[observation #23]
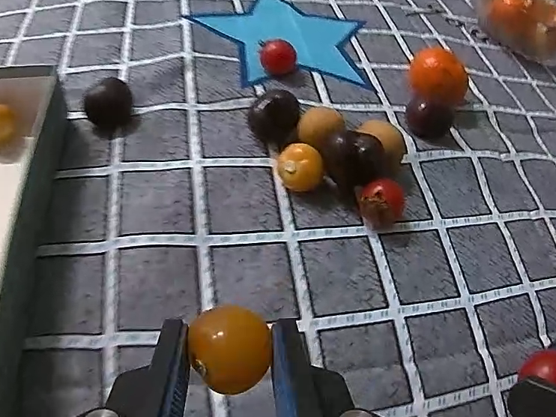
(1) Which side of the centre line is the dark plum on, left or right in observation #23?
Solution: Left.
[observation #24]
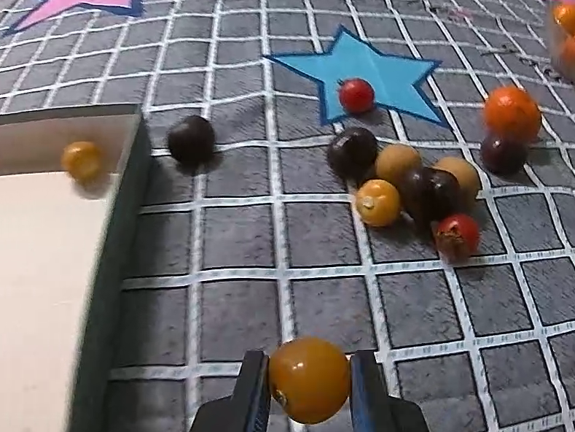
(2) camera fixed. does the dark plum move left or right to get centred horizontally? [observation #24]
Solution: Right.
